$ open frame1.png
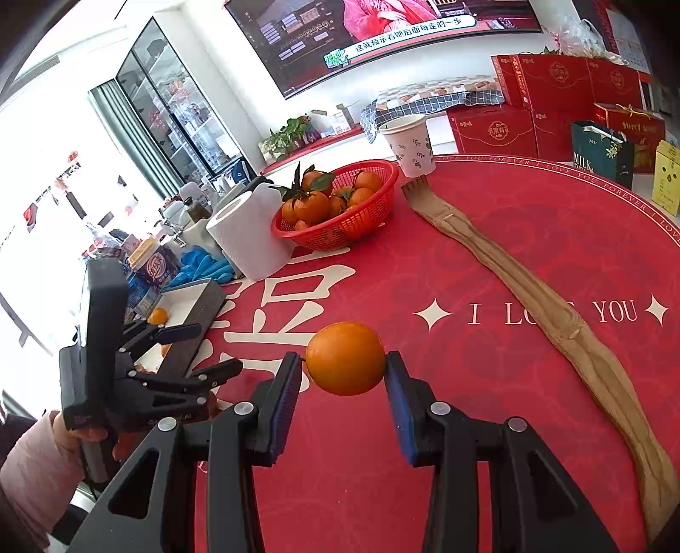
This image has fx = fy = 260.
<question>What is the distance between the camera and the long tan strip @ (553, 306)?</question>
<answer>Roughly 13.1 centimeters</answer>
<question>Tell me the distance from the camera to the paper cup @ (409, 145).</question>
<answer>Roughly 31.0 centimeters</answer>
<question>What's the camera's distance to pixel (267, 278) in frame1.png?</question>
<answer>Roughly 32.9 centimeters</answer>
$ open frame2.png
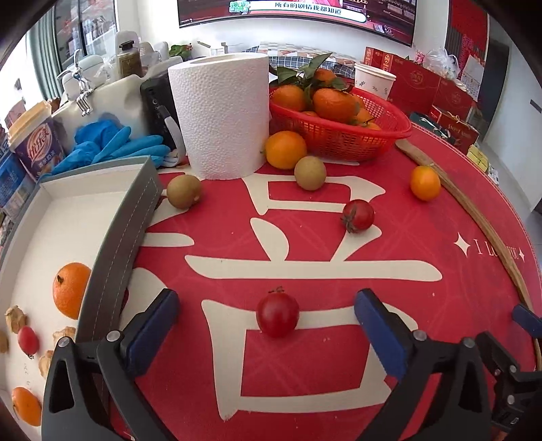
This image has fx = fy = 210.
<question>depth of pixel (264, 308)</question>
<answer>Roughly 9.3 centimeters</answer>
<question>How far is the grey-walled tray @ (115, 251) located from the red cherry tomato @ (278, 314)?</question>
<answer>Roughly 9.9 centimeters</answer>
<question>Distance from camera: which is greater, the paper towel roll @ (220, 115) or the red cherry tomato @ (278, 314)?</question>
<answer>The paper towel roll</answer>
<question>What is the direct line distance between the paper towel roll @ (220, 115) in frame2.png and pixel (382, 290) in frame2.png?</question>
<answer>Roughly 15.9 centimeters</answer>
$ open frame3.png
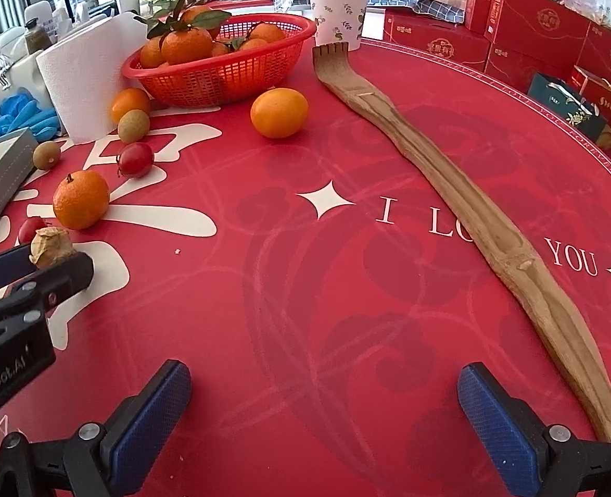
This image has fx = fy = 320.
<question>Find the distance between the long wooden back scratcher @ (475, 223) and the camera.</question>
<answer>Roughly 14.1 centimeters</answer>
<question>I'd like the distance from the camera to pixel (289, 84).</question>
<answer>Roughly 25.4 centimeters</answer>
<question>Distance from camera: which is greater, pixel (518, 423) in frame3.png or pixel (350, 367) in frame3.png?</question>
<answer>Pixel (350, 367) in frame3.png</answer>
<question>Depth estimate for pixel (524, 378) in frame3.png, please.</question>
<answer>Roughly 10.1 centimeters</answer>
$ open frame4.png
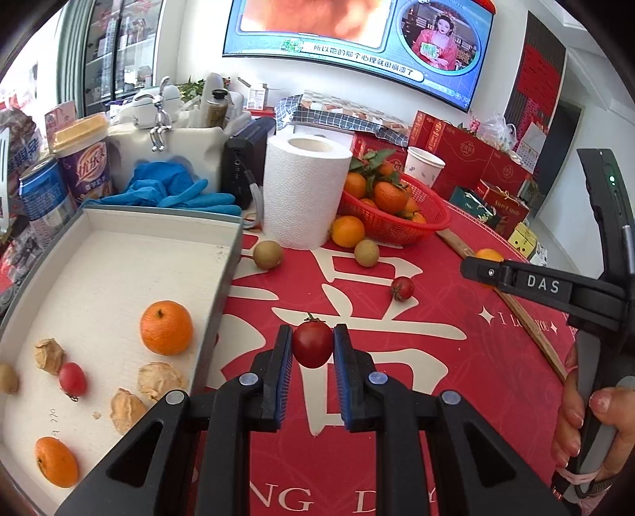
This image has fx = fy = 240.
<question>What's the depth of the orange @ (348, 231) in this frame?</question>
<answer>Roughly 24.2 centimeters</answer>
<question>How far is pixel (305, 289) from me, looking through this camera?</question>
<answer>Roughly 21.1 centimeters</answer>
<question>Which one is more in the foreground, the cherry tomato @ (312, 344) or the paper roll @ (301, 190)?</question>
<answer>The cherry tomato</answer>
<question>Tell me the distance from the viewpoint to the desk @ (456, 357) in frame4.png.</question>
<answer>Roughly 18.4 centimeters</answer>
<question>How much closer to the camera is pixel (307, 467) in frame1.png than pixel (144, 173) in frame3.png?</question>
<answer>4.3 centimeters</answer>
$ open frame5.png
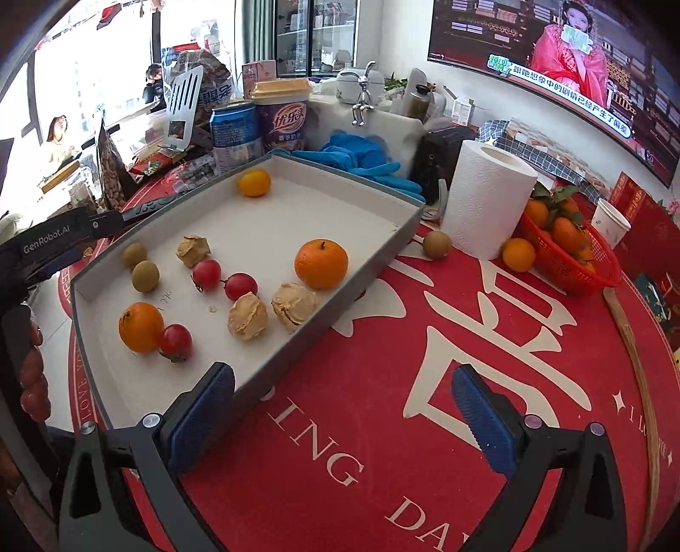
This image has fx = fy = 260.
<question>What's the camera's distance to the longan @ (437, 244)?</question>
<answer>Roughly 21.4 centimeters</answer>
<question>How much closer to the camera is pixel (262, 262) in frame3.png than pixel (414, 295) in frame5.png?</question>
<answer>5.8 centimeters</answer>
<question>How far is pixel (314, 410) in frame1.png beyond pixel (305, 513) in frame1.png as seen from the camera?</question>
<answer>Roughly 5.4 centimeters</answer>
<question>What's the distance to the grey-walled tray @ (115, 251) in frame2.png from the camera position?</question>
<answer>Roughly 10.0 centimeters</answer>
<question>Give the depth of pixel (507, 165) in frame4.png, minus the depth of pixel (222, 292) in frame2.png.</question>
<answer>99.1 centimeters</answer>
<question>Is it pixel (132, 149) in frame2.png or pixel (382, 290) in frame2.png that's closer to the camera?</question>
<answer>Pixel (382, 290) in frame2.png</answer>
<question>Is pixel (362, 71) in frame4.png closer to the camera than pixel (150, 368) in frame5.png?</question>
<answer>No</answer>
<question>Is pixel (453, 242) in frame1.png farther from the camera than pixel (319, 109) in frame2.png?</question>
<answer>Yes</answer>
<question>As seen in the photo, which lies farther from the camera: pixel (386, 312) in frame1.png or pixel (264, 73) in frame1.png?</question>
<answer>Pixel (264, 73) in frame1.png</answer>
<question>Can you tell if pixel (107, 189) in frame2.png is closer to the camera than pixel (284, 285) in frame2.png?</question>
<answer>No</answer>
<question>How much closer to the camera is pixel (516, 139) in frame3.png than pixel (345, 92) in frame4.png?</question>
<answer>118.8 centimeters</answer>
